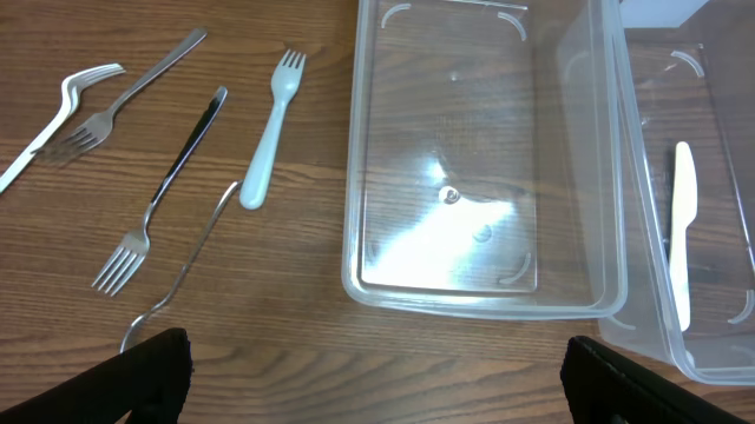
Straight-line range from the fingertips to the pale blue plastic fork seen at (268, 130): 0.295 metres.
